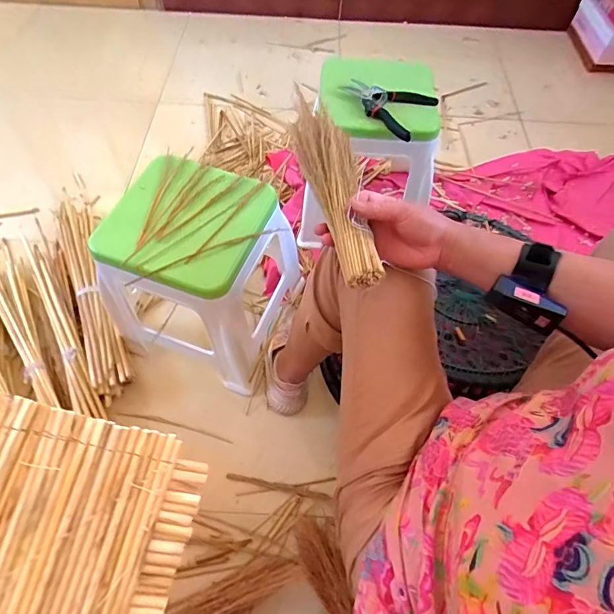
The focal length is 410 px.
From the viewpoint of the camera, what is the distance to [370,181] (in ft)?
3.897

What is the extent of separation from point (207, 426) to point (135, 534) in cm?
46.4

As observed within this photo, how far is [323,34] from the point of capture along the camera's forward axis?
4.868 ft

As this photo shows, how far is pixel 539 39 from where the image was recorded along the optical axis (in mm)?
1352

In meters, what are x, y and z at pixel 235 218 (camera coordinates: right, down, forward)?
(-0.118, -0.147, 0.682)

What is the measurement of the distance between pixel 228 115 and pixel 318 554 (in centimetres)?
120.2

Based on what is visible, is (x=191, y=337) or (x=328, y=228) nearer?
(x=328, y=228)

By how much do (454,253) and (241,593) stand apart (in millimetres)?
613

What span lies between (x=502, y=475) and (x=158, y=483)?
296 mm

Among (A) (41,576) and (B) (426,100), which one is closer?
(A) (41,576)

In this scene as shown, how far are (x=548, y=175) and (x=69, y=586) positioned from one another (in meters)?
1.316

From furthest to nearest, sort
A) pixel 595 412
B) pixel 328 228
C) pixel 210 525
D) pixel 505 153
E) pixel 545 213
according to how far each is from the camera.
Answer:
pixel 505 153 > pixel 545 213 > pixel 210 525 > pixel 328 228 > pixel 595 412

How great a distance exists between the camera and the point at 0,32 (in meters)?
1.475

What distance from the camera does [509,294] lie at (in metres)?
0.407

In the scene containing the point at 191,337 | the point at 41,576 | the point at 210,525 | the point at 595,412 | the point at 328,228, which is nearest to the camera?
the point at 595,412

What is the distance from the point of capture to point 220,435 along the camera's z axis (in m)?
0.838

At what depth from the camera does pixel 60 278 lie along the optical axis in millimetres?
941

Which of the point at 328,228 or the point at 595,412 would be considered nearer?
the point at 595,412

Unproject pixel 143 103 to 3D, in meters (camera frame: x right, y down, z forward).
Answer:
(-0.653, -0.814, 1.652)

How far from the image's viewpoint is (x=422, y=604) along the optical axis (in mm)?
311

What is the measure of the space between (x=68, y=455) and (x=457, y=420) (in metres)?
0.365

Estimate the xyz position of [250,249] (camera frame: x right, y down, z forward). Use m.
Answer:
(-0.090, -0.092, 0.655)

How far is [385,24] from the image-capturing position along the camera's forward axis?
1.411 metres
